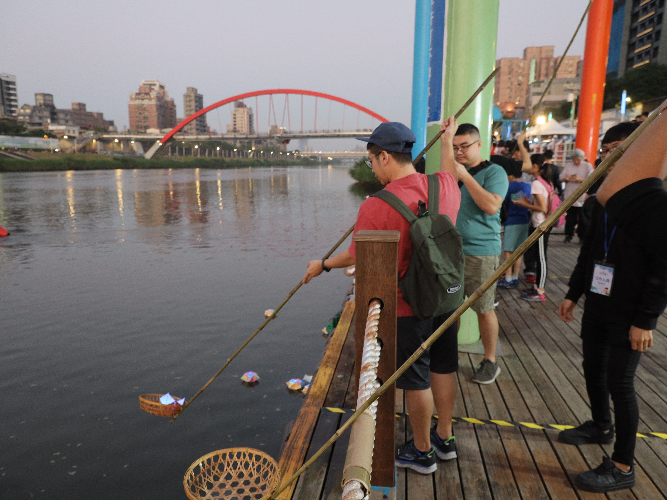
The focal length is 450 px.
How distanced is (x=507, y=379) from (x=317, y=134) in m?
73.7

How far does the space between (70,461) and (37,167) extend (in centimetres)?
7198

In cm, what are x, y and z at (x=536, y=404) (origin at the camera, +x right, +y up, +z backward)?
(140, -107, -311)

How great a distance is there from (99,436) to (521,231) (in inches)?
213

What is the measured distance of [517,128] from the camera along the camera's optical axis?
48.9 meters

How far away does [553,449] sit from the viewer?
2.61 m

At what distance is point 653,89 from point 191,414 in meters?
58.5

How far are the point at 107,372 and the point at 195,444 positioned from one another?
2.00 meters

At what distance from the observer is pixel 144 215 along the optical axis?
66.3 ft

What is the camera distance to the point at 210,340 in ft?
21.1

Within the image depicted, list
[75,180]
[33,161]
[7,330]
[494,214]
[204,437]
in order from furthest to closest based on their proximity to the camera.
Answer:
1. [33,161]
2. [75,180]
3. [7,330]
4. [204,437]
5. [494,214]

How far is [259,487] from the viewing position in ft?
8.58

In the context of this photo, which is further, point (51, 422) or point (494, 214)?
point (51, 422)

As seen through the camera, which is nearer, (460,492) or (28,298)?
(460,492)

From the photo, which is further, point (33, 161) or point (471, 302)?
point (33, 161)

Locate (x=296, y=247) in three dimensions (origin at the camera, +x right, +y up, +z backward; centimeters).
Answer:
(-113, 7, -1361)

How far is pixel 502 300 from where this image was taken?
5.62 meters

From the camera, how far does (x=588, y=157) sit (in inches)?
550

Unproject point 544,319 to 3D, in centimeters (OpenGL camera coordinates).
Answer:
(229, -76, -490)

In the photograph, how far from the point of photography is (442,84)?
4.07 meters

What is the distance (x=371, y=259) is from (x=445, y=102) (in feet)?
8.99

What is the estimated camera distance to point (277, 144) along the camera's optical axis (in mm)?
62184

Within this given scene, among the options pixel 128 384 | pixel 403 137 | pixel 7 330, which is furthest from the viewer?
pixel 7 330
